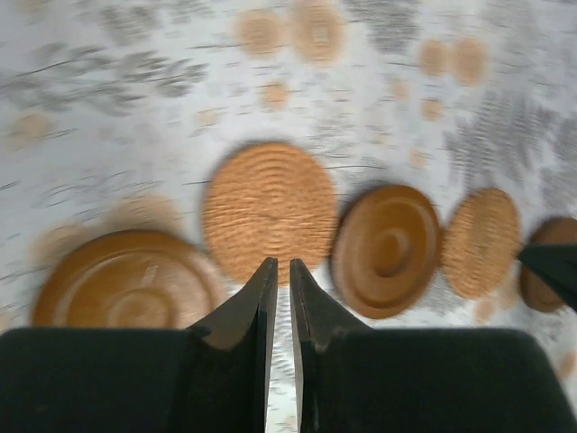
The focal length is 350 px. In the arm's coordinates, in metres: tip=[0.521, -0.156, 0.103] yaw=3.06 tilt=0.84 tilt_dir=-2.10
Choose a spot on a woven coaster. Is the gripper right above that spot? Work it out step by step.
Woven coaster: at (271, 202)
Going straight down, the gripper lands at: (227, 233)
Error right in the image ≈ 0.031 m
Error up in the image ≈ 0.020 m
Image right, in the arm's axes = (cos(yaw), sin(yaw)) = (cos(3.06), sin(3.06)) = (-0.997, 0.082)
Image up, in the arm's axes = (-sin(yaw), cos(yaw)) = (-0.082, -0.997)
Move = error right * image right + error up * image up = 0.031 * (-0.997, 0.082) + 0.020 * (-0.082, -0.997) = (-0.033, -0.017) m
Target = tip + move = (0.521, -0.156) + (-0.033, -0.017) = (0.488, -0.173) m
Distance to move = sqrt((-0.033)^2 + (-0.017)^2) = 0.037 m
Lined up (within 0.02 m)? 0.037 >= 0.02, so no
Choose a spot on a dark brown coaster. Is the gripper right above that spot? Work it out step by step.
Dark brown coaster: at (388, 248)
Going straight down, the gripper lands at: (227, 233)
Error right in the image ≈ 0.130 m
Error up in the image ≈ -0.021 m
Image right, in the arm's axes = (cos(yaw), sin(yaw)) = (cos(3.06), sin(3.06)) = (-0.997, 0.082)
Image up, in the arm's axes = (-sin(yaw), cos(yaw)) = (-0.082, -0.997)
Move = error right * image right + error up * image up = 0.130 * (-0.997, 0.082) + (-0.021) * (-0.082, -0.997) = (-0.128, 0.032) m
Target = tip + move = (0.521, -0.156) + (-0.128, 0.032) = (0.393, -0.124) m
Distance to move = sqrt((-0.128)^2 + 0.032^2) = 0.132 m
Lined up (within 0.02 m)? 0.132 >= 0.02, so no
